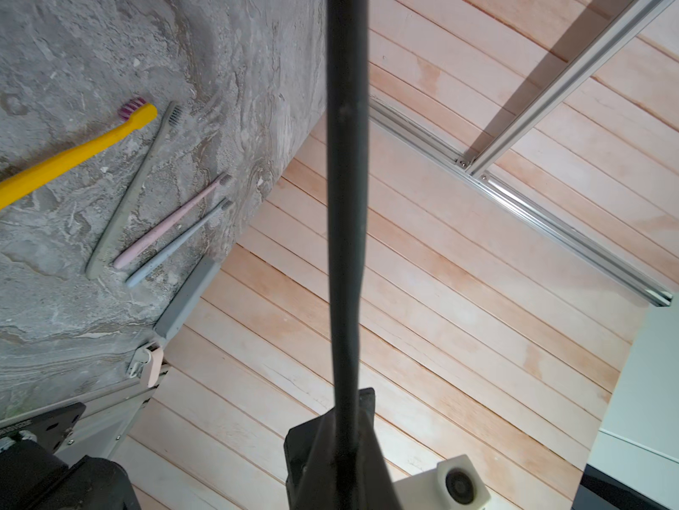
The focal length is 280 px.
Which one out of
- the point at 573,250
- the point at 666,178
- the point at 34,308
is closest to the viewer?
the point at 34,308

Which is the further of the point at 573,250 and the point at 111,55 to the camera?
the point at 573,250

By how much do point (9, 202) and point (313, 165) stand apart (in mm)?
560

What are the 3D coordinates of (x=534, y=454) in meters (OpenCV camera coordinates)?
(0.442, 0.423, 0.628)

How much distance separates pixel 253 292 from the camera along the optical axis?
2.115 feet

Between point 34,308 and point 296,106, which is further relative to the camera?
point 296,106

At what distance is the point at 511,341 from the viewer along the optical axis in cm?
66.6

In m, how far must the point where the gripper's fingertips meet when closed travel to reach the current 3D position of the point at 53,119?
0.261

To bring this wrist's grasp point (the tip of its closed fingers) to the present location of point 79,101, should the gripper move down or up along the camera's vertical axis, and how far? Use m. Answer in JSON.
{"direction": "up", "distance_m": 0.154}

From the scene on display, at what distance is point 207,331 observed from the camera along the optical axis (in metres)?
0.624

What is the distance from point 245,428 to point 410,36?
79.5cm

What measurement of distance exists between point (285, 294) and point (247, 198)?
224 mm

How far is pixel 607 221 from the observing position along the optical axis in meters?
0.624

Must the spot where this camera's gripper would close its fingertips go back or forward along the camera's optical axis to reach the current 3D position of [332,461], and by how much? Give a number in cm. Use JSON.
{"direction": "back", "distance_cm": 2.3}

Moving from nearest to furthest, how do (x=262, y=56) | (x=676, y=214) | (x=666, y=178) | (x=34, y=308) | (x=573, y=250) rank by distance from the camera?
(x=34, y=308), (x=262, y=56), (x=666, y=178), (x=676, y=214), (x=573, y=250)

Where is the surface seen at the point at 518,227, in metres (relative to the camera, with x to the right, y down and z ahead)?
(0.451, -0.065, 0.711)

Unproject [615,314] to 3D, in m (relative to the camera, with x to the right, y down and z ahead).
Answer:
(0.688, 0.139, 0.693)

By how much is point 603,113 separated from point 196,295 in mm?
729

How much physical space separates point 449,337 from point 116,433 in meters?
0.695

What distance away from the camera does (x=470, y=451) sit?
0.623 meters

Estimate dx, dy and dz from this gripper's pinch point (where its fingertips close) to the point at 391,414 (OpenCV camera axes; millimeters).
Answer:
(113, 280, 533)

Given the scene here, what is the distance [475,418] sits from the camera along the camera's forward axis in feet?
2.081

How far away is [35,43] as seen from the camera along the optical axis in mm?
172

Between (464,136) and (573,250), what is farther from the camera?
(573,250)

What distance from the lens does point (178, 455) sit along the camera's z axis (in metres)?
0.585

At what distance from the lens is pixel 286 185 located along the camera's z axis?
27.07 inches

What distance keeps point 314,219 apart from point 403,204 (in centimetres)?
22.2
